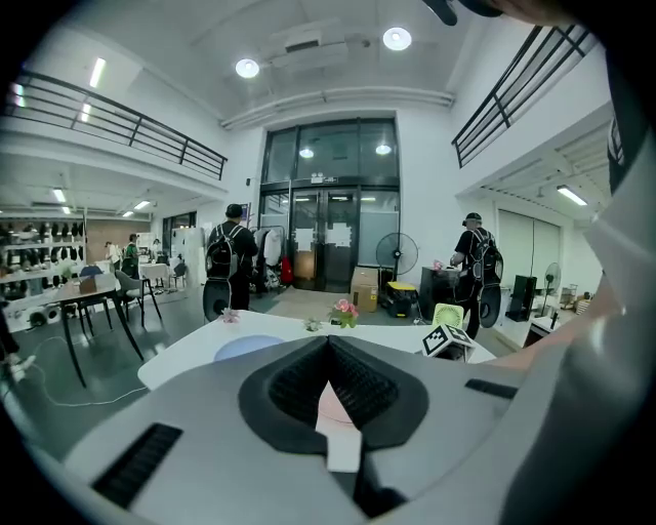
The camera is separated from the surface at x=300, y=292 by 387.9 centimeters.
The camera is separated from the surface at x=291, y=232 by 413.2 centimeters.
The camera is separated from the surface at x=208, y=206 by 434.9 centimeters.
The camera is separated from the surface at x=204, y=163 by 339.9 centimeters.
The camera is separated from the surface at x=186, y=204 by 419.0 centimeters.
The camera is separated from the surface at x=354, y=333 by 63.4 centimeters.
